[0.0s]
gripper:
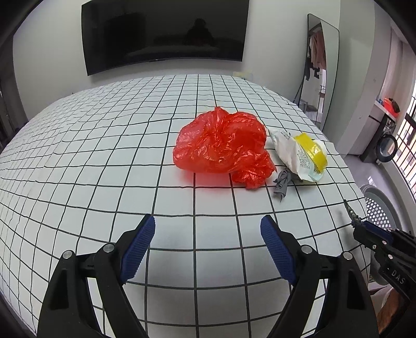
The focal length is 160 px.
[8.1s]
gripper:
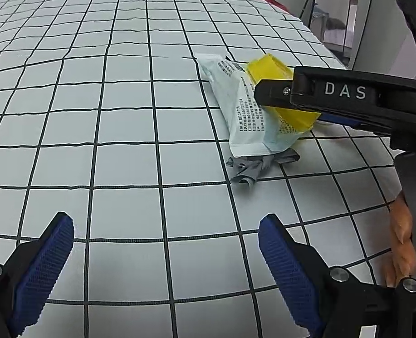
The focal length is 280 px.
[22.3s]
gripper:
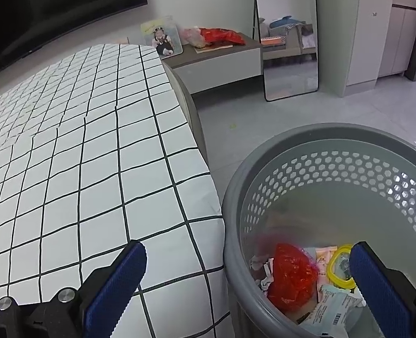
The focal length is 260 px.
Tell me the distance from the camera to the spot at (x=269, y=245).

33.3cm or so.

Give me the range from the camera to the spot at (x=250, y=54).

The spot at (x=250, y=54) sits about 131.2cm away.

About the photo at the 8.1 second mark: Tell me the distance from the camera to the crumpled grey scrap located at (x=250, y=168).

That's 19.0cm.

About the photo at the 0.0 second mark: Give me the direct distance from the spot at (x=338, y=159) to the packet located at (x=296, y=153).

Around 17.7cm.

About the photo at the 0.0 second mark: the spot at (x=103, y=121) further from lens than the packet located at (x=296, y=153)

Yes.

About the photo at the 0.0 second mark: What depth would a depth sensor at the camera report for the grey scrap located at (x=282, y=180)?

Somewhere near 18.9cm.

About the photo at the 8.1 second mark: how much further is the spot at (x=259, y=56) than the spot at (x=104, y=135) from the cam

It's 10.8cm deeper.

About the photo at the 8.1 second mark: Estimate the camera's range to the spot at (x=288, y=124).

Its depth is about 19.8cm.

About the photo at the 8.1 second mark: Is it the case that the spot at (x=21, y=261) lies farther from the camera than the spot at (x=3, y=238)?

No.

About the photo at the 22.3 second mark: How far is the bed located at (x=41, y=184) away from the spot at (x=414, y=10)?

Just about 226.7cm.

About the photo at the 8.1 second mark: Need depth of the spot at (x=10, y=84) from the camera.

Estimated at 21.9cm.

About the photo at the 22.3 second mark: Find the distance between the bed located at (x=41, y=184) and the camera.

About 24.1cm.

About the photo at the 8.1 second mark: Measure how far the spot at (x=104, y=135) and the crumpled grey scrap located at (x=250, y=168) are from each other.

Around 11.1cm.

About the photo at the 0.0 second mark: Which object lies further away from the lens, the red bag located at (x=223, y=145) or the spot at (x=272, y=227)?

Looks like the red bag located at (x=223, y=145).

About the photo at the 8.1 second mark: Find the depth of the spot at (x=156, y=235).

That's 16.3cm.

